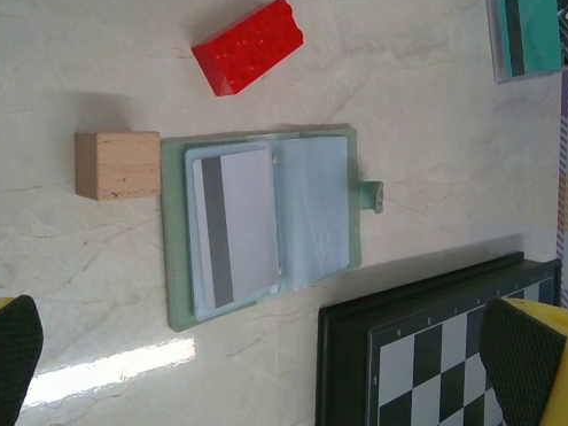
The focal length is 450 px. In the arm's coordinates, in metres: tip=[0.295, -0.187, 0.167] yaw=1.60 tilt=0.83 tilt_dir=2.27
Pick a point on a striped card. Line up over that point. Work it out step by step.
Striped card: pixel (234, 230)
Spot straight below the gripper: (47, 236)
Offset right in the picture ≈ 0.100 m
Offset up in the picture ≈ -0.005 m
Picture right, in the arm's axes = (cos(yaw), sin(yaw)) = (cos(1.60), sin(1.60)) = (-0.029, 1.000)
Picture up, in the arm's axes = (-sin(yaw), cos(yaw)) = (-1.000, -0.029)
Move = offset right × picture right + offset up × picture up = 0.100 × (-0.029, 1.000) + (-0.005) × (-1.000, -0.029) = (0.002, 0.100) m
Target = tip + move = (0.295, -0.187) + (0.002, 0.100) = (0.297, -0.087) m
Length of the move = √(0.002² + 0.100²) = 0.100 m
Lined up already (within 0.02 m)? 0.100 ≥ 0.02, so no
